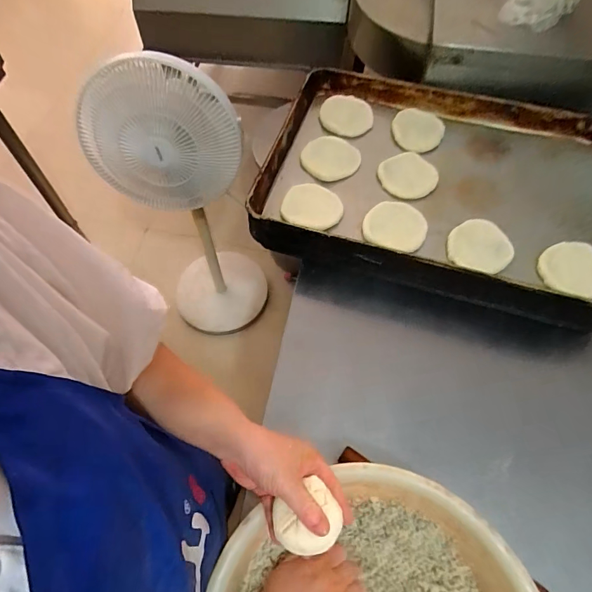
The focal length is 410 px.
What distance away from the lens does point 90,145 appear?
885 mm

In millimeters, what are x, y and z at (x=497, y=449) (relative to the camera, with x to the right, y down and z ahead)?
(278, 213, 567)

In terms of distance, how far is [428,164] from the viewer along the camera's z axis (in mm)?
755

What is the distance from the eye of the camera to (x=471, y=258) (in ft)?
2.165

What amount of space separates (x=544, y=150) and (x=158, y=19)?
1418 mm

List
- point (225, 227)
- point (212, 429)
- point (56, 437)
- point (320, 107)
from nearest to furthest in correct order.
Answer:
point (56, 437) < point (212, 429) < point (320, 107) < point (225, 227)

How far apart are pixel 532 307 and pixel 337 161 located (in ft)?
1.357

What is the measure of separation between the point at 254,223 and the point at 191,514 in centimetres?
43.5

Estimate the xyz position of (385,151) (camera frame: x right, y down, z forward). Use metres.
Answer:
(0.168, -0.273, 0.790)

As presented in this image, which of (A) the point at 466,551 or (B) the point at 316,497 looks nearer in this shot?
(B) the point at 316,497

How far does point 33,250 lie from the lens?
26.4 centimetres

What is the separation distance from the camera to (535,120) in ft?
2.641

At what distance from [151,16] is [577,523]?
187.2 centimetres

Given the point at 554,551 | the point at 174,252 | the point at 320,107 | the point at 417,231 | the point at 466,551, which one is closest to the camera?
the point at 466,551

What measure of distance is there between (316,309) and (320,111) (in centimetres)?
40.9

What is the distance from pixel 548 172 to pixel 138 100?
0.822 metres

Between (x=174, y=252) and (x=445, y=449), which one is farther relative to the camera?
(x=174, y=252)

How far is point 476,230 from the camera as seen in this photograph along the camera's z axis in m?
0.673

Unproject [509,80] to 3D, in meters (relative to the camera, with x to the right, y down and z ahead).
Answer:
(0.401, -0.406, 0.803)

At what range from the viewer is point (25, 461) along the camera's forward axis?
0.168 meters

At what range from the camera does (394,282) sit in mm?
678

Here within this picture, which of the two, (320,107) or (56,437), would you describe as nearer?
(56,437)

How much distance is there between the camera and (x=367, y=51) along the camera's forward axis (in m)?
1.020
